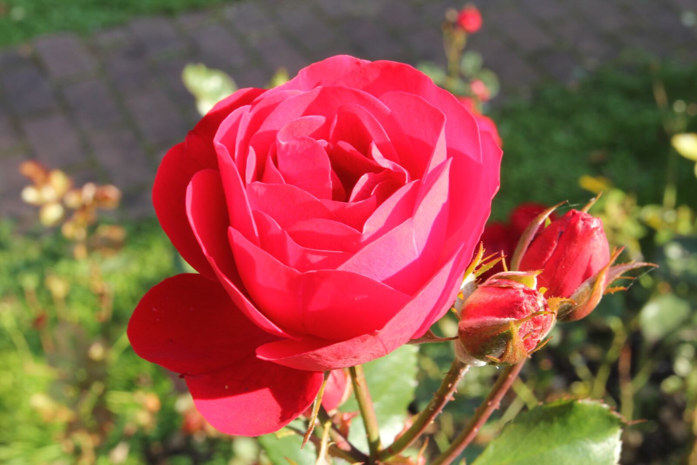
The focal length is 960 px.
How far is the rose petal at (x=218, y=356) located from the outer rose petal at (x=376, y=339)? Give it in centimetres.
4.1 centimetres
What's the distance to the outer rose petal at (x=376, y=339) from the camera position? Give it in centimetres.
19.1 centimetres
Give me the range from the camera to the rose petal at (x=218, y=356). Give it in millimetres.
212 millimetres
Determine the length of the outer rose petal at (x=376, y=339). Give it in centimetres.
4.7 centimetres
